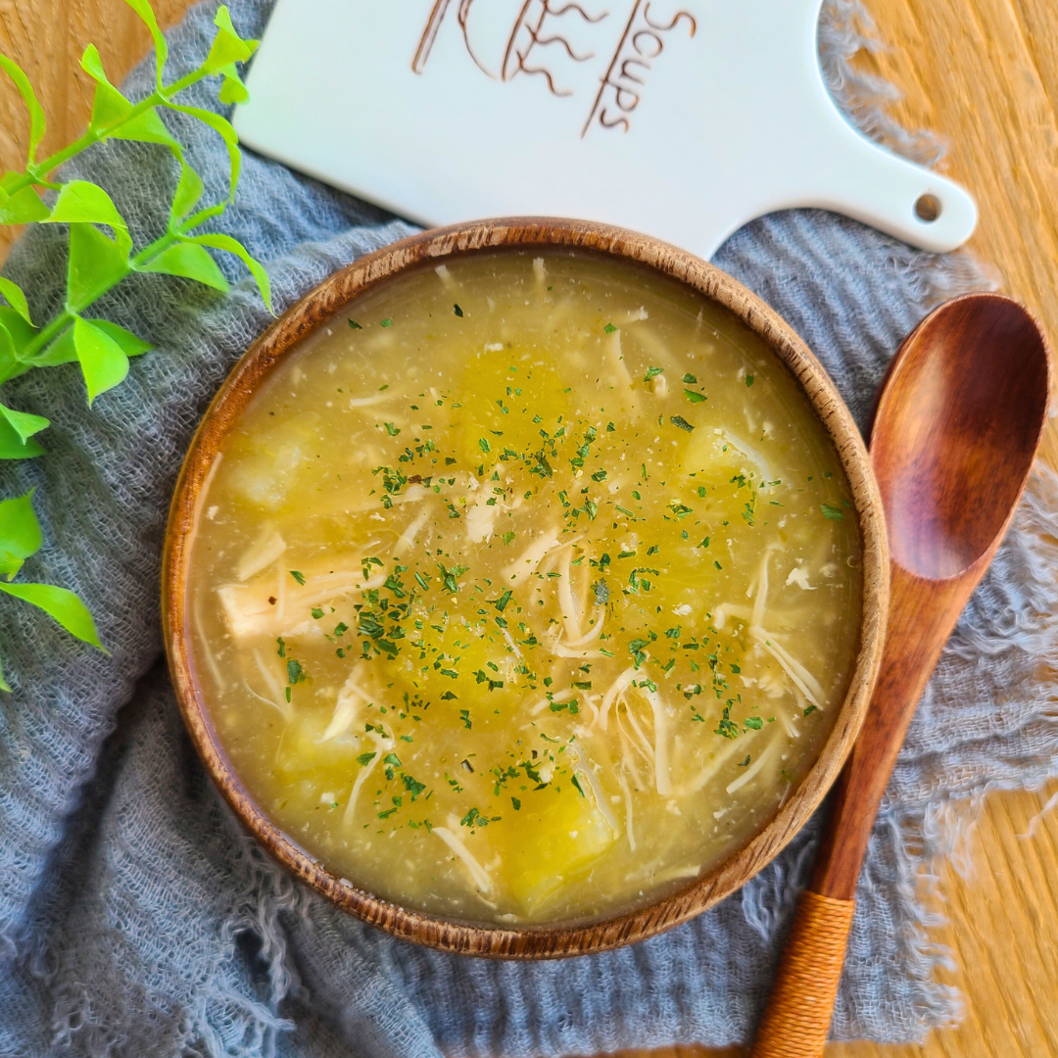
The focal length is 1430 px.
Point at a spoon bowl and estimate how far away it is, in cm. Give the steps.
Position in the image: (957, 432)
Edge pixels: (924, 576), (991, 294)
Size in pixels = √((991 - 924)² + (576 - 294)²) = 290 px
Real size ≈ 6.6 cm
Distance from the camera = focal length × real size / size in pixels = 1430 × 6.6 / 290 = 32.5 cm
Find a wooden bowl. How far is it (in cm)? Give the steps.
Position in the image: (315, 318)
Edge pixels: (474, 223), (580, 953)
Size in pixels = √((580 - 474)² + (953 - 223)²) = 738 px
Real size ≈ 14.6 cm
Distance from the camera = focal length × real size / size in pixels = 1430 × 14.6 / 738 = 28.3 cm
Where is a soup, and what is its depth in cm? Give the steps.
Position in the image: (526, 590)
Edge pixels: (288, 833), (764, 346)
Size in pixels = √((764 - 288)² + (833 - 346)²) = 681 px
Real size ≈ 13.6 cm
Distance from the camera = focal length × real size / size in pixels = 1430 × 13.6 / 681 = 28.6 cm
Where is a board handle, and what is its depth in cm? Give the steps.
Position in the image: (899, 197)
Edge pixels: (830, 163), (971, 230)
Size in pixels = √((971 - 830)² + (230 - 163)²) = 156 px
Real size ≈ 3.7 cm
Distance from the camera = focal length × real size / size in pixels = 1430 × 3.7 / 156 = 33.9 cm
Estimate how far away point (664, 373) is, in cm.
28.3
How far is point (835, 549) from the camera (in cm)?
28.6
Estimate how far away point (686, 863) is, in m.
0.29
